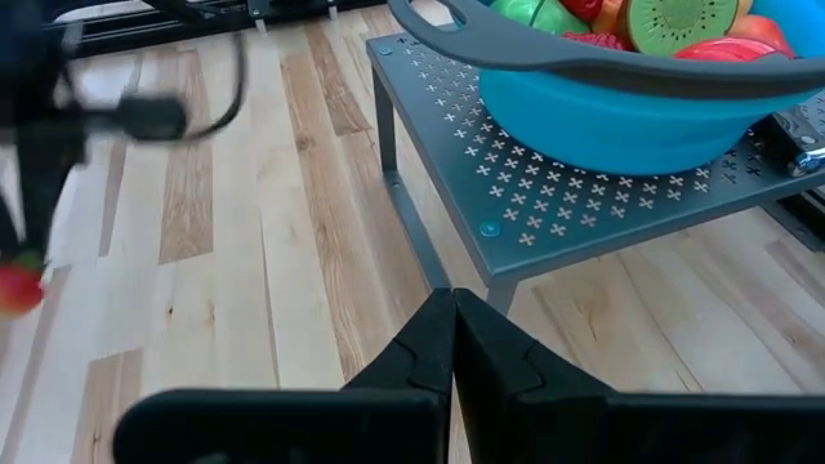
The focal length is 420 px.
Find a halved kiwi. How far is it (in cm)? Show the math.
Position in the image: (668, 23)
Edges: (629, 28), (728, 28)
Span in the image = 728 − 629 = 99 px
Physical span ≈ 4.4 cm
Depth = focal length × physical span ÷ span in the image = 420 × 4.4 ÷ 99 = 18.7 cm
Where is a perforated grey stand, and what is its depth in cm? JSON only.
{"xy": [543, 214], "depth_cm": 20.0}
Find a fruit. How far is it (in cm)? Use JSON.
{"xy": [728, 49], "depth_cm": 16.5}
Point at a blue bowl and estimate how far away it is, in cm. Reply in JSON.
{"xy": [620, 130], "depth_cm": 16.7}
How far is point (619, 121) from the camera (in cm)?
16.2
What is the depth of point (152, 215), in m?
0.39
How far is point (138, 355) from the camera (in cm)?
30.7
